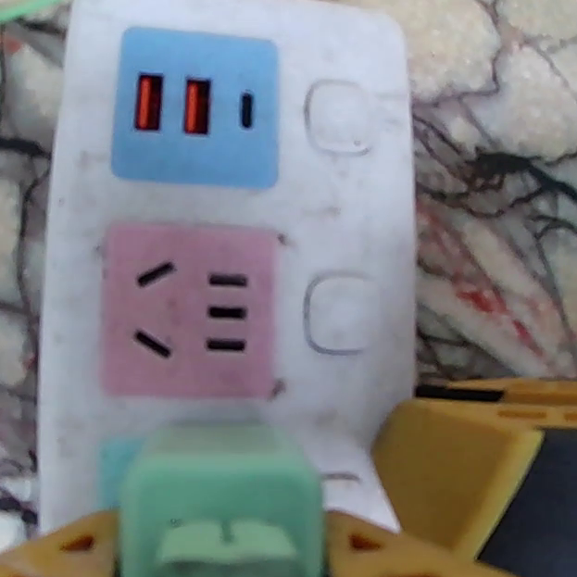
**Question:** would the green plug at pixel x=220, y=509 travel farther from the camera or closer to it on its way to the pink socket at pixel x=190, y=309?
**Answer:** farther

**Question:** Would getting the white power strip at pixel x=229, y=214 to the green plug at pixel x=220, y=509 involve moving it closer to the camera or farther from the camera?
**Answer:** closer

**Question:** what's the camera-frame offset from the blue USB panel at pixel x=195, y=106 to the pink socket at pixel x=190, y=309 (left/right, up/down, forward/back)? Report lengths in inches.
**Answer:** 0.0 left, then 1.6 down, then 0.2 back

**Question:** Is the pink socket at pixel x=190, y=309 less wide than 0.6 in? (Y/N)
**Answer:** N

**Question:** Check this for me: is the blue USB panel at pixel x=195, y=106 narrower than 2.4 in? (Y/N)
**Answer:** Y

